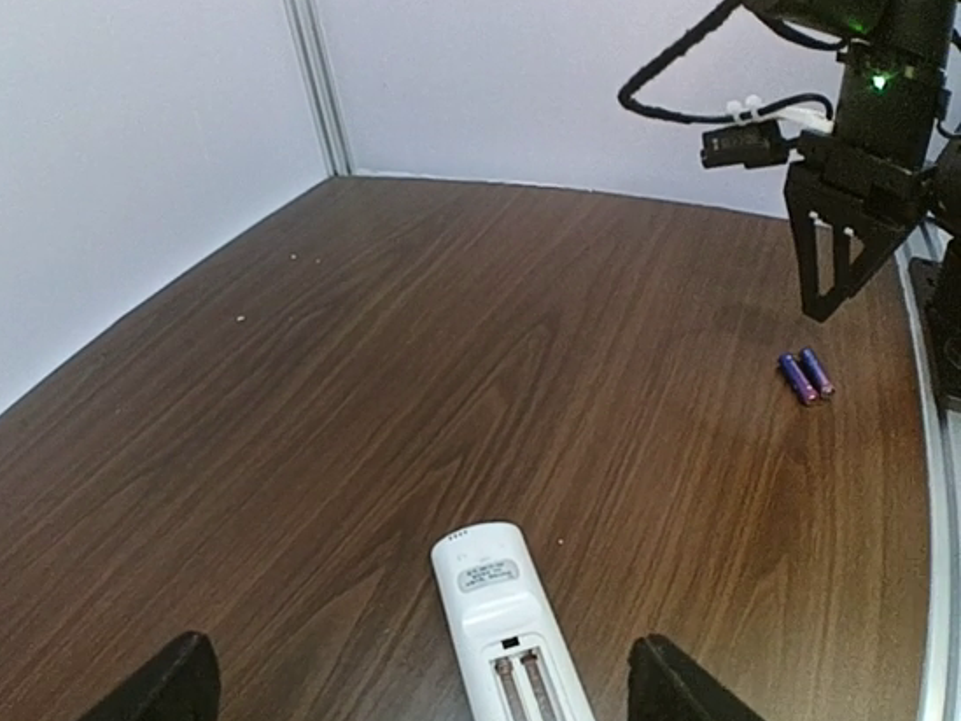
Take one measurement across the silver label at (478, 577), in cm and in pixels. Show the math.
True span ≈ 2.8 cm
Edges: (458, 583), (517, 567)
Apparent span = √((517 - 458)² + (583 - 567)²) = 61 px
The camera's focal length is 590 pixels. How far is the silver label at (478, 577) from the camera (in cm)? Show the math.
Depth = focal length · true span / apparent span = 590 · 2.8 / 61 = 27.1 cm
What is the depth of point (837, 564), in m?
0.227
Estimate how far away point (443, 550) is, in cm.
27.3
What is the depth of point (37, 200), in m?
0.505
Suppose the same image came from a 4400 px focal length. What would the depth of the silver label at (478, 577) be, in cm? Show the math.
Depth = focal length · true span / apparent span = 4400 · 2.8 / 61 = 202.0 cm
